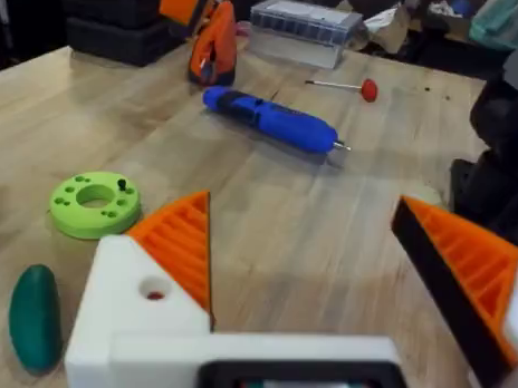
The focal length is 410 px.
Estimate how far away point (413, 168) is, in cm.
53.6
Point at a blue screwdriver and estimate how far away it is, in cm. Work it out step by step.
Pixel: (293, 126)
Endpoints: (203, 93), (350, 148)
Size in pixels = sqrt((350 - 203)^2 + (148 - 93)^2) = 157 px
Actual size: about 22.3 cm
Distance from the camera = focal length * actual size / size in pixels = 410 * 22.3 / 157 = 58.2 cm
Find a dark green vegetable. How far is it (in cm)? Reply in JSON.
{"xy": [35, 311], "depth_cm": 29.0}
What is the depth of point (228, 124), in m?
0.595
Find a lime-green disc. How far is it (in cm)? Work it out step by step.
Pixel: (94, 203)
Endpoints: (49, 205), (140, 205)
Size in pixels = 140 - 49 = 91 px
Actual size: about 8.7 cm
Distance from the camera = focal length * actual size / size in pixels = 410 * 8.7 / 91 = 39.2 cm
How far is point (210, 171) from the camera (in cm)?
49.6
